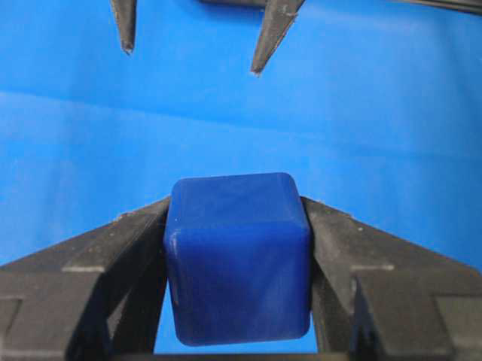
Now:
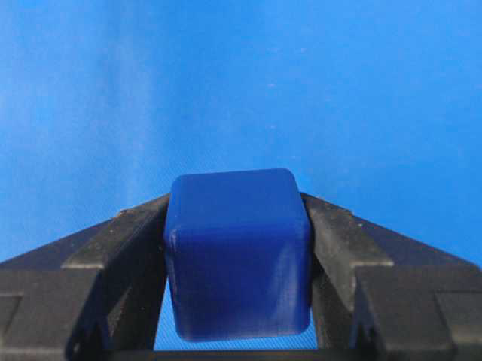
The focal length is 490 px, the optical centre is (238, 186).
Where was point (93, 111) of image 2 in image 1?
[13, 244]
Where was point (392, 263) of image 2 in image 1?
on the gripper
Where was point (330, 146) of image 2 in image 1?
hidden
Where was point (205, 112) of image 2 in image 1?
hidden
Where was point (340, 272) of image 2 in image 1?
on the gripper
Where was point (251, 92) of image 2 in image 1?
hidden
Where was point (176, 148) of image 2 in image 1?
hidden
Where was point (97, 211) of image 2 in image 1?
hidden
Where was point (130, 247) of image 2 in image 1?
on the gripper
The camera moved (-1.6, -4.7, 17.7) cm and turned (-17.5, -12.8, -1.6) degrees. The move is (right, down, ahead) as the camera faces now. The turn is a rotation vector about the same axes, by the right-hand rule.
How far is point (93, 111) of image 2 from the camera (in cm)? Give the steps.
Match in image 1: (13, 244)
Lens distortion: small
Corrected for the turn = (13, 244) rotated by (17.5, 12.8, 1.6) degrees = (134, 89)
Shift in x = 134 - 93 = 41 px
Pixels from centre = 134 - 238 = -104 px
Depth = (focal length * move right - pixels from centre * move ahead) / shift = (490 * (-1.6) - (-104) * 17.7) / 41 = (-784 - (-1840.8)) / 41 = 1056.8 / 41 = 25.8 cm
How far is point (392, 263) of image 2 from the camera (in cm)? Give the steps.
Match in image 1: it moves with the camera, so can't triangulate
Depth by eye ≈ 9.1 cm
